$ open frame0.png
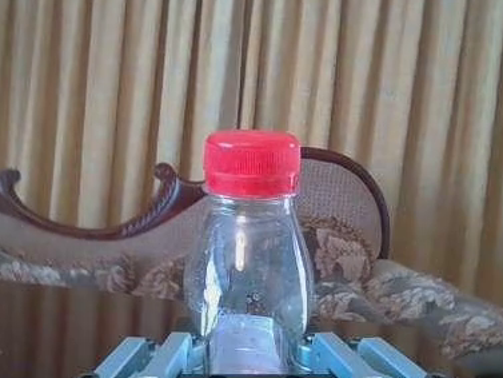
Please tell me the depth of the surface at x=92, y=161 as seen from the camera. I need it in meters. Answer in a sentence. From the lens, the surface at x=92, y=161 is about 2.36 m away.
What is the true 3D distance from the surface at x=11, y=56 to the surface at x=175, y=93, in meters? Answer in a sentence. The surface at x=11, y=56 and the surface at x=175, y=93 sit about 0.79 m from each other.
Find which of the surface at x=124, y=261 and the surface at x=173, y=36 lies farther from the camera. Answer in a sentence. Of the pair the surface at x=124, y=261 and the surface at x=173, y=36, the one farther out is the surface at x=173, y=36.
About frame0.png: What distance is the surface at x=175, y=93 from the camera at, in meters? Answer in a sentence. Along the camera's viewing axis, the surface at x=175, y=93 is 2.34 m out.
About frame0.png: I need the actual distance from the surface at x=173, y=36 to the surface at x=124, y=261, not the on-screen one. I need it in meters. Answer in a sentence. The distance of the surface at x=173, y=36 from the surface at x=124, y=261 is about 1.11 m.
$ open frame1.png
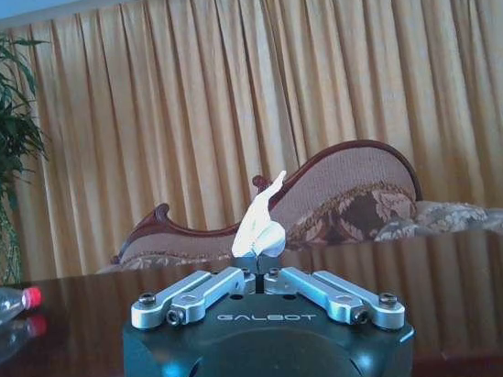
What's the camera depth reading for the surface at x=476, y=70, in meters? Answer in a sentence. The distance between the lens and the surface at x=476, y=70 is 2.38 m.
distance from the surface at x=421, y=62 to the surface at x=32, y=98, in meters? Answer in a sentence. A string stretched from the surface at x=421, y=62 to the surface at x=32, y=98 would measure 2.73 m.
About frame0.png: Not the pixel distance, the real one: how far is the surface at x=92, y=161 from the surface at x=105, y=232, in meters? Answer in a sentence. The surface at x=105, y=232 lies at a distance from the surface at x=92, y=161 of about 0.62 m.
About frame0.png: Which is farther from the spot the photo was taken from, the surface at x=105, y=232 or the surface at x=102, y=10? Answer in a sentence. Between the surface at x=105, y=232 and the surface at x=102, y=10, the one lying at greater depth is the surface at x=102, y=10.
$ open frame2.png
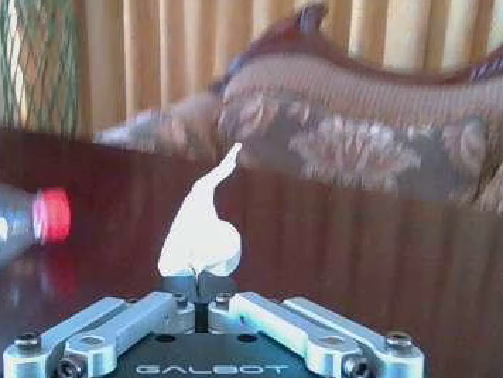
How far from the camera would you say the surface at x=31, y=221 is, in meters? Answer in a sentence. The surface at x=31, y=221 appears at a camera distance of 0.37 m.
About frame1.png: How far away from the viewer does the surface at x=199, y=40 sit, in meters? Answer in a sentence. The camera is separated from the surface at x=199, y=40 by 2.51 m.
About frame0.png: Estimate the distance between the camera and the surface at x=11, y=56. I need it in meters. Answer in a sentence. The estimated depth of the surface at x=11, y=56 from the camera is 2.37 m.
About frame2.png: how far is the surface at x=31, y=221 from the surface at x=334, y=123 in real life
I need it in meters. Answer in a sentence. As the crow flies, the surface at x=334, y=123 to the surface at x=31, y=221 is 1.21 m.
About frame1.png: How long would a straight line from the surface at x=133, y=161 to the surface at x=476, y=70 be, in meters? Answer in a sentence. The straight-line distance between the surface at x=133, y=161 and the surface at x=476, y=70 is 2.43 m.
